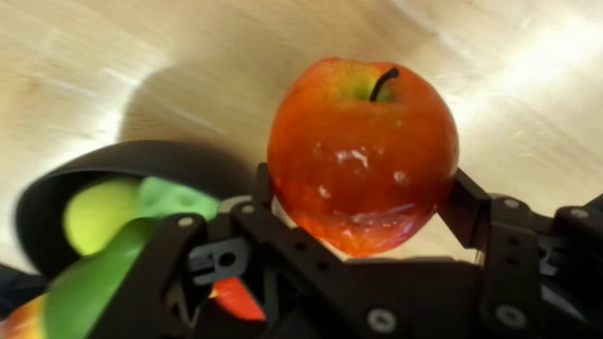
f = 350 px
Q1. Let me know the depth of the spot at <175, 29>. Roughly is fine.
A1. 19 centimeters

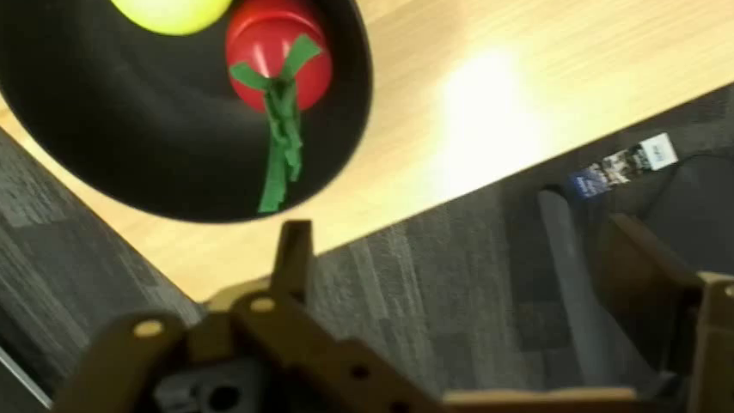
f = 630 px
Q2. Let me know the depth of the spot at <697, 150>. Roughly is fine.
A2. 112 centimeters

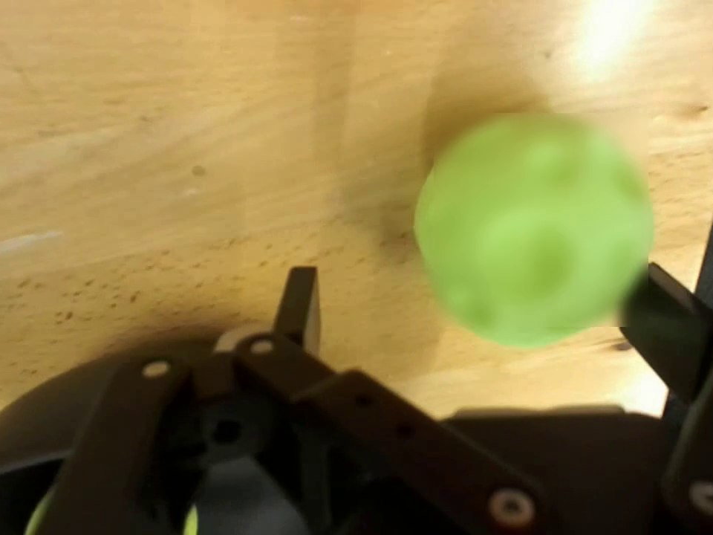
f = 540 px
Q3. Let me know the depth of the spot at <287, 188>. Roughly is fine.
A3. 18 centimeters

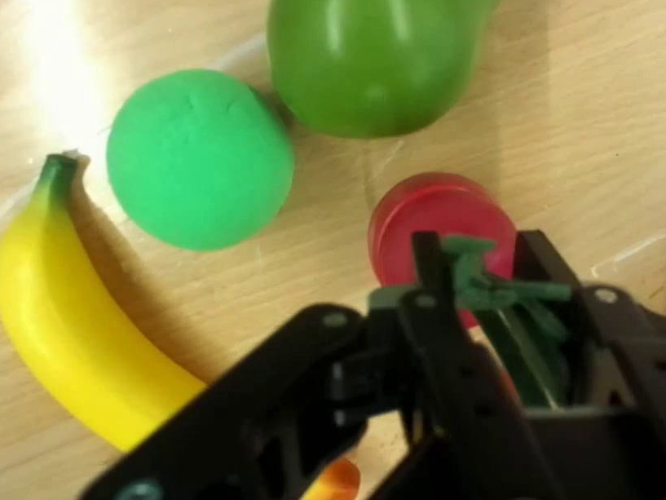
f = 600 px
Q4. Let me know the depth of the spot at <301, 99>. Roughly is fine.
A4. 18 centimeters

